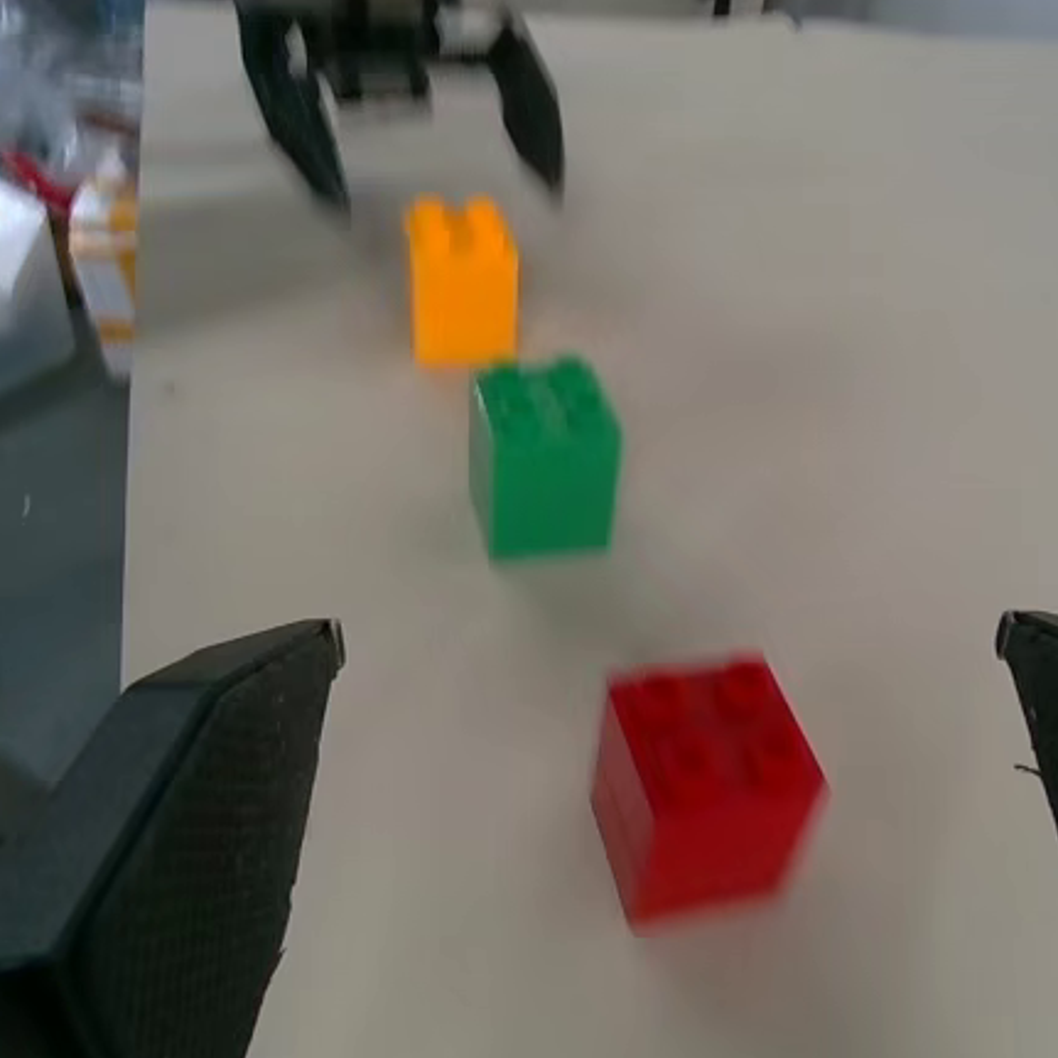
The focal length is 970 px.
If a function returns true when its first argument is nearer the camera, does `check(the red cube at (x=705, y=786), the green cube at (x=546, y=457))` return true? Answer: yes
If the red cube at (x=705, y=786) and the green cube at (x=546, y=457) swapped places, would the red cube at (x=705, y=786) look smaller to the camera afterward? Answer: yes
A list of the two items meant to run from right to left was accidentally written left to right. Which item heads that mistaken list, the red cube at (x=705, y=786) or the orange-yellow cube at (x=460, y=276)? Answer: the orange-yellow cube
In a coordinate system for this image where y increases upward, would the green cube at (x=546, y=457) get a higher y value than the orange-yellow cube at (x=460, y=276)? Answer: no
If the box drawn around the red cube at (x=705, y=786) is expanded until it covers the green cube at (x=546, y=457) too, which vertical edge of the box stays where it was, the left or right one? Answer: right
